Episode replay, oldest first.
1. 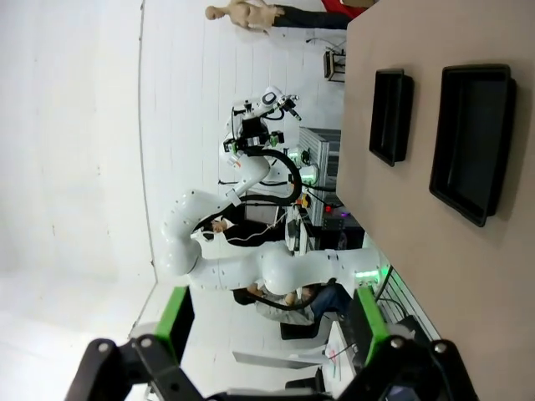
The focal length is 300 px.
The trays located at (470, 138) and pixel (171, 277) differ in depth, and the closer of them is the trays located at (470, 138).
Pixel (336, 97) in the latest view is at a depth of 3.40 m.
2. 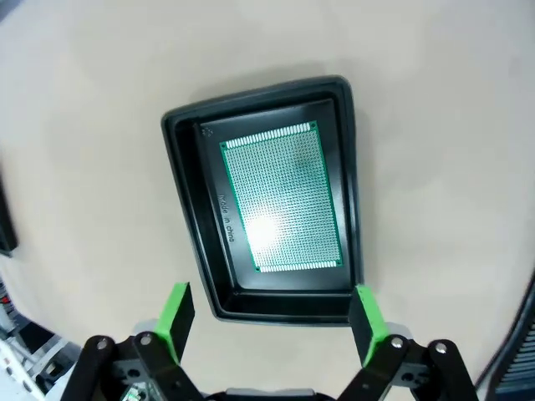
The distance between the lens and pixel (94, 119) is 0.27 m.
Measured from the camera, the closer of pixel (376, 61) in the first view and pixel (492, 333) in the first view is pixel (492, 333) in the first view.
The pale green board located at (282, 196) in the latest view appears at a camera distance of 0.24 m.
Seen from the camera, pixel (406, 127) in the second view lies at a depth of 0.20 m.
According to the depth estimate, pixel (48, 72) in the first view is 2.96 m from the camera.
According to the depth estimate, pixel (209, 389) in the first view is 2.51 m from the camera.
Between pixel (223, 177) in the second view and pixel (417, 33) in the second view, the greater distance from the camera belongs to pixel (223, 177) in the second view.
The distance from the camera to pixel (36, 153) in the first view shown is 3.32 m.
